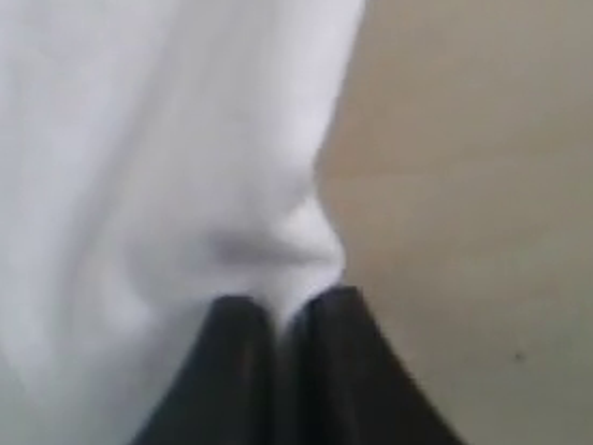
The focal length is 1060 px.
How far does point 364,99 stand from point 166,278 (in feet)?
0.113

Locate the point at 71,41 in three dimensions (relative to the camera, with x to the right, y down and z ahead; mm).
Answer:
(-29, -23, 136)

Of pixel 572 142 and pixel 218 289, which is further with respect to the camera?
pixel 218 289

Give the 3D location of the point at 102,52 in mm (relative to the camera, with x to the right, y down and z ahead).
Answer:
(-25, -22, 135)

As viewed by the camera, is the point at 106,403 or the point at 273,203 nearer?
the point at 273,203

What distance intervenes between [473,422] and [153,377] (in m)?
0.041

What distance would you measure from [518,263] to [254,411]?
0.122ft

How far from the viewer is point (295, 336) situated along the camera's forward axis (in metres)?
0.120

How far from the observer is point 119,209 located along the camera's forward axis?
0.449 feet

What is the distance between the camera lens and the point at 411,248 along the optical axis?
0.122 metres

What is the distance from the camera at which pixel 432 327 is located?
123mm

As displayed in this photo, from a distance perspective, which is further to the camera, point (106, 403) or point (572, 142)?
point (106, 403)

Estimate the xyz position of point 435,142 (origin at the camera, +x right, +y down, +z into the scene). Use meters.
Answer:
(0.015, -0.009, 0.117)

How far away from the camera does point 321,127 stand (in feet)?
0.396

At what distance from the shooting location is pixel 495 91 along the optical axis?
11.1 cm

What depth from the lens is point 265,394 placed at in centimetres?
9.8

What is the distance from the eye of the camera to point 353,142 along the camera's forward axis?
0.400 ft

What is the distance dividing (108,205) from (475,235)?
0.049 meters

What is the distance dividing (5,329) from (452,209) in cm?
6.9

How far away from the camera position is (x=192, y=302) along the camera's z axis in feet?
0.434

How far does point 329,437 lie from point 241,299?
29 mm
